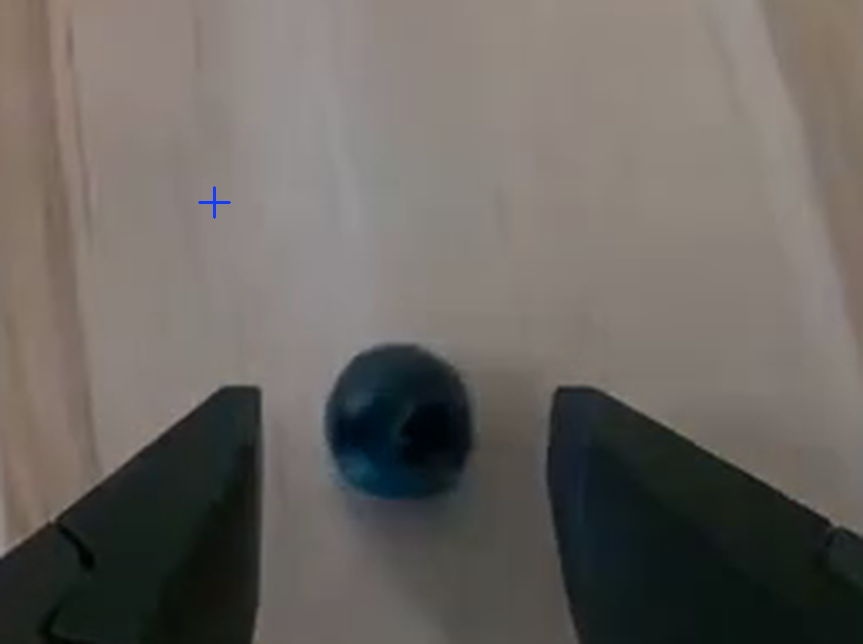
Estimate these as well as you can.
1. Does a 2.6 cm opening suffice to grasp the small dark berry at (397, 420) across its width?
yep
